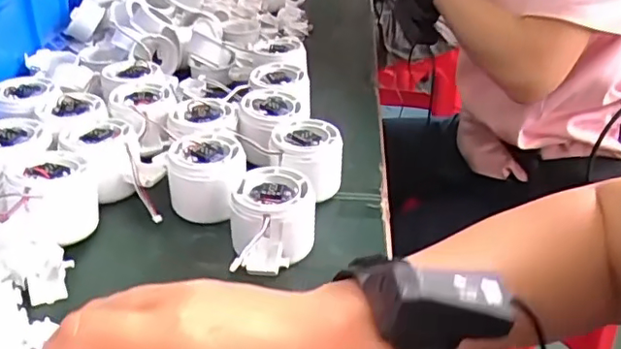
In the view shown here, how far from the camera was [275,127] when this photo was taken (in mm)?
488

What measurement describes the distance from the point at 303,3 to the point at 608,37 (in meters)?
0.488

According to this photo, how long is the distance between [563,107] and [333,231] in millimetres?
387

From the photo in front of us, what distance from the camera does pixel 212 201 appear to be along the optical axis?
0.438m

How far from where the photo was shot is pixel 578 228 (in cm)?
34.6

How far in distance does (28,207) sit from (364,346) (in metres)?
0.248

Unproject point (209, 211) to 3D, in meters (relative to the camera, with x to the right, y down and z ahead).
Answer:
(-0.076, 0.028, 0.444)

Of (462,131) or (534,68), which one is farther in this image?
(462,131)

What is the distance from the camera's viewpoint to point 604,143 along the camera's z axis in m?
0.727

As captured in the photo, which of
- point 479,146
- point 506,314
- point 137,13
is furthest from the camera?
point 479,146

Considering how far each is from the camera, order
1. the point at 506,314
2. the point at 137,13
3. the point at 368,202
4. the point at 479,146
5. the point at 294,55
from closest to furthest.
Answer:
the point at 506,314 < the point at 368,202 < the point at 294,55 < the point at 137,13 < the point at 479,146

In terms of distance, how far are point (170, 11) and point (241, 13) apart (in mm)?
99

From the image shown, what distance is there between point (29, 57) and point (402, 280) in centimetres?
54.6

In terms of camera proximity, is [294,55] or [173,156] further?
[294,55]

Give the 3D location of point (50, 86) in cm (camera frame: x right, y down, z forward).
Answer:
(-23.3, -7.9, 53.1)

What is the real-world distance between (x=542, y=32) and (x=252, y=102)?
0.308 meters

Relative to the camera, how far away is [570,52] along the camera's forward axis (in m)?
0.598

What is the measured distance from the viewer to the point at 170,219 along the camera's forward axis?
0.446 metres

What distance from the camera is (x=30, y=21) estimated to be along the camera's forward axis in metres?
0.646

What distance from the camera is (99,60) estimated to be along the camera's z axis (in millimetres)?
657

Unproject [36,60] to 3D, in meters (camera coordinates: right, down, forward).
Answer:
(-0.297, -0.123, 0.641)

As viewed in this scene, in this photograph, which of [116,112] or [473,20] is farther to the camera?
[473,20]

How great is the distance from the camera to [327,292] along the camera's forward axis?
309 mm
